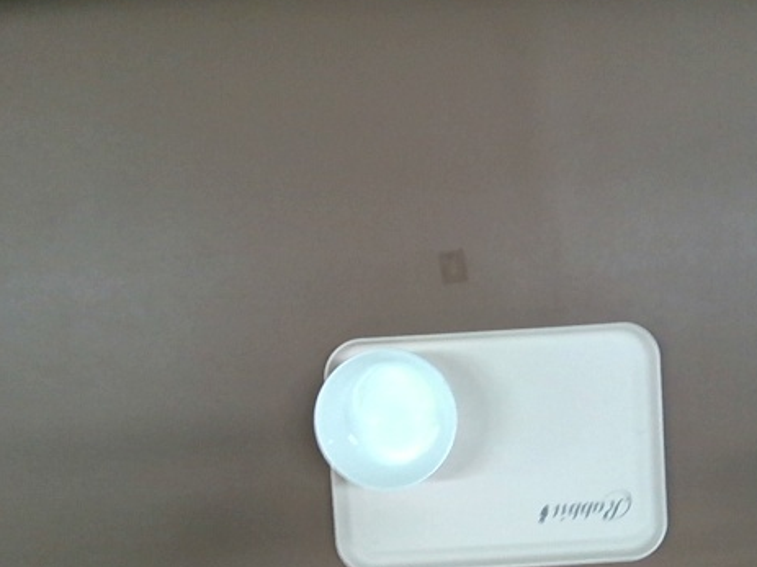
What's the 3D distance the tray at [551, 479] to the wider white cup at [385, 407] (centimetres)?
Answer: 16.9
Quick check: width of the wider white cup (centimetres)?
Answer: 12.0
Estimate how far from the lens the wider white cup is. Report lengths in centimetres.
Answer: 56.8
